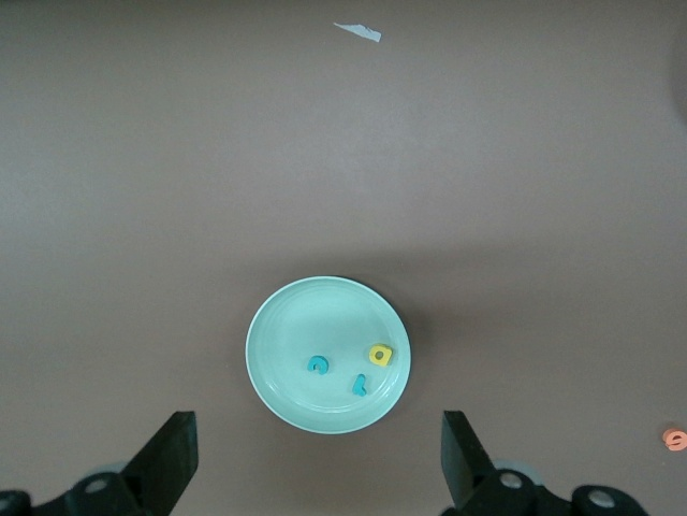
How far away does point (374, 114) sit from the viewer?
0.47 metres

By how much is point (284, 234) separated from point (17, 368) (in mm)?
411

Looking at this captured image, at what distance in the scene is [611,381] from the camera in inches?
19.63

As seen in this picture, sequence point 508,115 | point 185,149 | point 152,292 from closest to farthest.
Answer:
point 508,115 < point 185,149 < point 152,292

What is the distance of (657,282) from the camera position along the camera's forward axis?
1.562 feet

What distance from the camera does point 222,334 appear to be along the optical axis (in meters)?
0.53

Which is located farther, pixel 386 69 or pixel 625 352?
pixel 625 352

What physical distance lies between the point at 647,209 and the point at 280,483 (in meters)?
0.56

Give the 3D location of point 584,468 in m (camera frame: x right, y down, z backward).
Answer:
(0.299, 0.258, -0.518)

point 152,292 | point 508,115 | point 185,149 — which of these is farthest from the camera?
point 152,292

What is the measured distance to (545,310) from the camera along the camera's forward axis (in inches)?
19.34

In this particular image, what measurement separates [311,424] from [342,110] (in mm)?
376

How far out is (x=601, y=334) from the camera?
491mm

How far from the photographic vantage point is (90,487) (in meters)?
0.10

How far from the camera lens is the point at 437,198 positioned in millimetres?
480

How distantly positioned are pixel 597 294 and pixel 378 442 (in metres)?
0.32

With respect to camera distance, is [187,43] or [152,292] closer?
[187,43]

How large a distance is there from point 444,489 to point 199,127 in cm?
54.6

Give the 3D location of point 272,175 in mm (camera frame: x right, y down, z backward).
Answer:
(-88, -102, -489)

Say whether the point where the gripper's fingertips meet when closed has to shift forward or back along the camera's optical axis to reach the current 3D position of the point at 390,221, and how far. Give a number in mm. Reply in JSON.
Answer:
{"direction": "forward", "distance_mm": 324}

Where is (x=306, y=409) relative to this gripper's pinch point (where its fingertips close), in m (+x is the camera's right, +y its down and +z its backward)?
(-0.040, 0.121, -0.357)

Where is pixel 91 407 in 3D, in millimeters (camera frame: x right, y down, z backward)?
(-344, 195, -555)

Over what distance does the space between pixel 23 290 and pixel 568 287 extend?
682mm

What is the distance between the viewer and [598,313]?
487 mm

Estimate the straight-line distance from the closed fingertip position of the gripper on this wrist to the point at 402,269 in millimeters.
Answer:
345

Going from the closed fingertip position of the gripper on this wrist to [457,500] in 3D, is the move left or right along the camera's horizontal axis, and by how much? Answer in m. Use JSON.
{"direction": "right", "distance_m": 0.044}

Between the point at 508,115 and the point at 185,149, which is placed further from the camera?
the point at 185,149
